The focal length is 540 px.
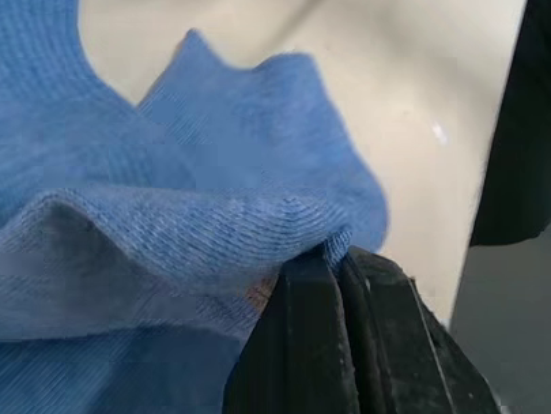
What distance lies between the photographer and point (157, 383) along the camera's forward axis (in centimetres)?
12.2

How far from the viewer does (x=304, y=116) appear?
0.212 m

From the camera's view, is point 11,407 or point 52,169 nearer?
point 11,407

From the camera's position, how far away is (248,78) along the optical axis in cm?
21.0

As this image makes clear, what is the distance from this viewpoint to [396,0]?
0.344 meters

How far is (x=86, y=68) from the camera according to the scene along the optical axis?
165mm

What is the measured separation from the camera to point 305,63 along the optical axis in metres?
0.229

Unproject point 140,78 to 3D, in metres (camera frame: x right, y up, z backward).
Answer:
(-0.046, 0.044, -0.184)

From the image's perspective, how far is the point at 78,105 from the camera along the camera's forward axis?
0.155 m

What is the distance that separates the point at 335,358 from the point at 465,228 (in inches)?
7.65

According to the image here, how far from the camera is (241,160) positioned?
182mm

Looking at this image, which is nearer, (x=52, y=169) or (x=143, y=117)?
(x=52, y=169)

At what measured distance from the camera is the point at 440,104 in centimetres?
29.4

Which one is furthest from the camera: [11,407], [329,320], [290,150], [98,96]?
[290,150]

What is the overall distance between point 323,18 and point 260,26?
0.051 meters

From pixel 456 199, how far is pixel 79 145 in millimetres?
172

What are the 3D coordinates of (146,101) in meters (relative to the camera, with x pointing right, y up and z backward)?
(-0.042, 0.034, -0.175)

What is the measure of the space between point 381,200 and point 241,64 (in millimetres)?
78

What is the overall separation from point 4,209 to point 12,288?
0.023 m

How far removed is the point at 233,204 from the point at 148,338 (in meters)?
0.060

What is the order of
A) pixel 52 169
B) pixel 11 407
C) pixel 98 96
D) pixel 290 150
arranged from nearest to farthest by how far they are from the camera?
pixel 11 407
pixel 52 169
pixel 98 96
pixel 290 150

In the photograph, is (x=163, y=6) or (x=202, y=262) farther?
(x=163, y=6)

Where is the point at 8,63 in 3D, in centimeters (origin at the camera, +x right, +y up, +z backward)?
(-7.3, 3.9, -14.8)
